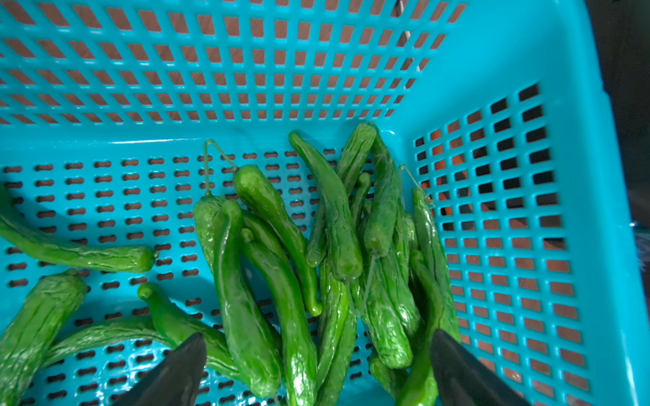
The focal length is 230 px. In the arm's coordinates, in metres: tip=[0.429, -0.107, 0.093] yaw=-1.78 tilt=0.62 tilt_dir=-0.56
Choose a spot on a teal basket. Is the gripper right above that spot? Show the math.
Teal basket: pixel (492, 52)
Spot straight below the gripper: (306, 309)
Offset right in the picture: about 0.093 m
Offset up in the picture: about 0.131 m
Picture right, in the arm's axes = (cos(yaw), sin(yaw)) = (cos(-1.78), sin(-1.78)) = (-0.208, -0.978)
Picture up, in the arm's axes = (-sin(yaw), cos(yaw)) = (0.978, -0.208)
Move = offset right * picture right + offset up * picture up = 0.093 * (-0.208, -0.978) + 0.131 * (0.978, -0.208) = (0.109, -0.118) m
New position = tip + move = (0.429, -0.107) + (0.109, -0.118) = (0.538, -0.225) m
Distance to move = sqrt(0.109^2 + (-0.118)^2) = 0.161 m
Lined up (within 0.02 m)? 0.161 >= 0.02, so no
